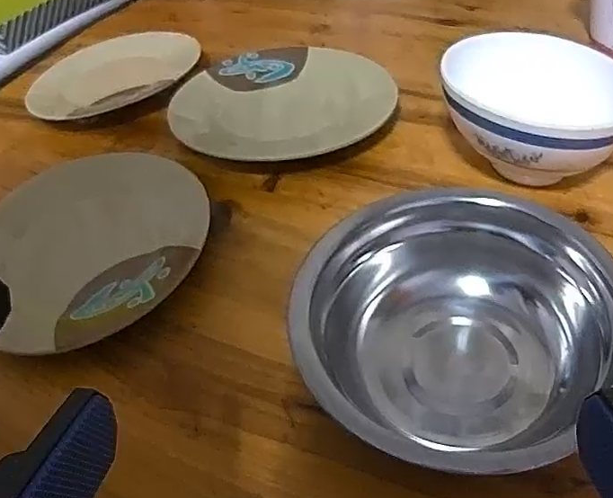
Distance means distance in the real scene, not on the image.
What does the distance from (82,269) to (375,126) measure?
182mm

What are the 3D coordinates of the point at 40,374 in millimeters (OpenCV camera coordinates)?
(-124, 58, 232)

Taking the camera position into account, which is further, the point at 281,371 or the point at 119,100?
the point at 119,100

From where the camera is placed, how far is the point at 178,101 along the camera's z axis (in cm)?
35.9

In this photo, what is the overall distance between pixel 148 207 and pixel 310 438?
0.16 m

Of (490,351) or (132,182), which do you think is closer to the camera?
(490,351)

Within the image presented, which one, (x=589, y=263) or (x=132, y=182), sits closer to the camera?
(x=589, y=263)

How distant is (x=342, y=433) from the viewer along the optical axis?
0.20m

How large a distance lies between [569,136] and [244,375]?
0.592ft

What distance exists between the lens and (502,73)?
11.85 inches

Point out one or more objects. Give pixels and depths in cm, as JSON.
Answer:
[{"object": "steel bowl", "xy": [465, 329], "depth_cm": 22.5}]

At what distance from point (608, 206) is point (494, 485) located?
7.06 inches

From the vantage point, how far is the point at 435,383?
210 millimetres

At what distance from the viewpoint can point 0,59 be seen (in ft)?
1.78

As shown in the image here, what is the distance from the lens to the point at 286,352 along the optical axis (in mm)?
231

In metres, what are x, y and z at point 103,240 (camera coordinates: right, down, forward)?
(-0.111, -0.004, 0.288)

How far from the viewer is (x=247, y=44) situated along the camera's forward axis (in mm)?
467

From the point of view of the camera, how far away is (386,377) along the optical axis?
0.694ft
